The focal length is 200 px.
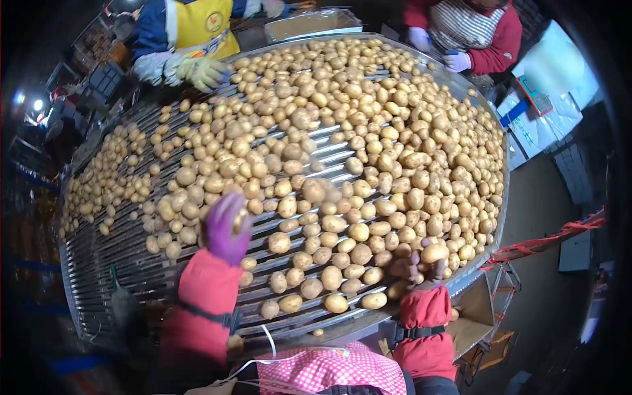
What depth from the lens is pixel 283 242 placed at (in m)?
0.45

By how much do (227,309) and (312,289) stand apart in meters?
0.19

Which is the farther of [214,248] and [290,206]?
[290,206]

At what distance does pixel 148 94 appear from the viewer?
0.52m

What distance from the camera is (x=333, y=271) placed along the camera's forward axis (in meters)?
0.43

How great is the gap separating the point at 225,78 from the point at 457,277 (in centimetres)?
86.4

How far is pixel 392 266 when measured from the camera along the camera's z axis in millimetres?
440

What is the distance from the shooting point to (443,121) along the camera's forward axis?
1.500ft

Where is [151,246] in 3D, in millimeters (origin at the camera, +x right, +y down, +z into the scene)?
(-458, 128, 432)

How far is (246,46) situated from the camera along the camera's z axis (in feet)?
3.06

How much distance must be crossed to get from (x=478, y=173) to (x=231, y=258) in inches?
27.35

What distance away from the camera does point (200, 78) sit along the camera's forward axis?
43.7 cm

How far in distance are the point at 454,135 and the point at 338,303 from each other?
1.859ft

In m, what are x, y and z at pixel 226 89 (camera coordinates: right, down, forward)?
(-0.298, -0.389, 0.580)

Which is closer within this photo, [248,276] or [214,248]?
[214,248]

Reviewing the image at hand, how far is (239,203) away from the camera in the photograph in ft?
1.17

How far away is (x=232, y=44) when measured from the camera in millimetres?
614

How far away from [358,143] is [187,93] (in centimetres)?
62.2

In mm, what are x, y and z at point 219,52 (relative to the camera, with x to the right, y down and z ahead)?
(-357, -573, 561)

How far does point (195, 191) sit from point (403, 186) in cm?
51.7
